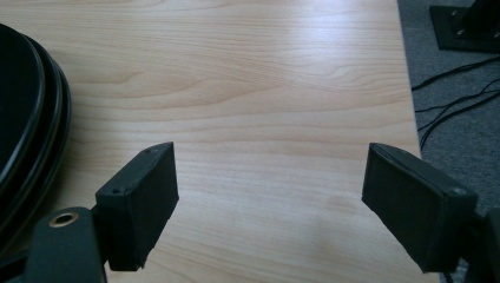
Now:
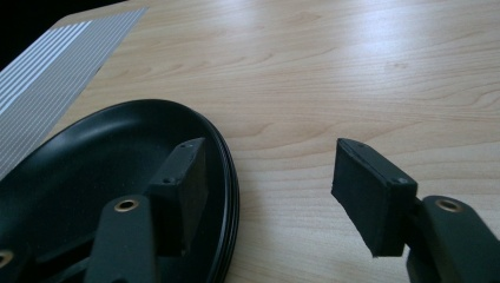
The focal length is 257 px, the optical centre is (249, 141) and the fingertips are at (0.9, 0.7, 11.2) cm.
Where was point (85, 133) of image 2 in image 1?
out of view
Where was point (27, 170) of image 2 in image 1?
out of view
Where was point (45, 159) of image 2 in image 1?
out of view
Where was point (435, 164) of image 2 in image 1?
[281, 126]
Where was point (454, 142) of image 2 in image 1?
[303, 107]
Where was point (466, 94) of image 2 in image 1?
[325, 66]
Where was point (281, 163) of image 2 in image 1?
[139, 114]
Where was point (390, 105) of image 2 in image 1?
[261, 67]
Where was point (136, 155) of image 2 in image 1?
out of view
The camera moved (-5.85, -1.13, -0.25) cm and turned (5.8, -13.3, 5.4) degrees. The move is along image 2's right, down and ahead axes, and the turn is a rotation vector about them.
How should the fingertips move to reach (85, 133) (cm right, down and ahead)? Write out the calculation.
In image 1: out of view, so can't triangulate
Depth ≈ 23.3 cm
Right of the camera = (x - centre x) × depth / focal length = (85 - 249) × 23.3 / 257 = -14.9 cm
Down from the camera = (y - centre y) × depth / focal length = (133 - 141) × 23.3 / 257 = -0.7 cm
From the fingertips = (right, down, depth) - fingertips = (-14.9, -0.7, 23.3) - (0.9, 0.7, 11.2) = (-15.8, -1.4, 12.1) cm
Between the fingers? no
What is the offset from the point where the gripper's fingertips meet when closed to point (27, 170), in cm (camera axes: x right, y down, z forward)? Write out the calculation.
In image 1: out of view, so can't triangulate
Depth ≈ 21.7 cm
Right of the camera ≈ -18.9 cm
Down from the camera ≈ 2.5 cm
From the fingertips = (right, down, depth) - fingertips = (-18.9, 2.5, 21.7) - (0.9, 0.7, 11.2) = (-19.8, 1.8, 10.5) cm
Between the fingers? no
